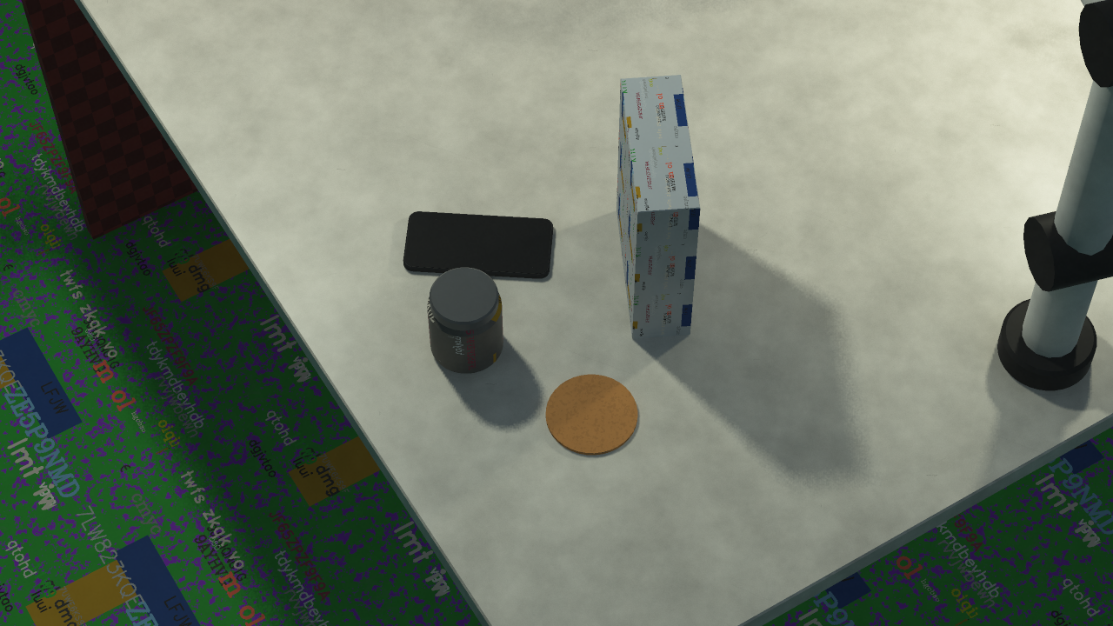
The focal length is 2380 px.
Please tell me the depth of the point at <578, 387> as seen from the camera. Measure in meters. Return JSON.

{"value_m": 2.44}

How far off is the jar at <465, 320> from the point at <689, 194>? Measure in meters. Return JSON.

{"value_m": 0.26}

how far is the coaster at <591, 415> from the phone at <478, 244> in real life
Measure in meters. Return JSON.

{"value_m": 0.24}

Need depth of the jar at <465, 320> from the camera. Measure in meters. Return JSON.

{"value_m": 2.37}

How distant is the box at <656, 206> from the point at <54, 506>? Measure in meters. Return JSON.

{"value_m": 1.27}

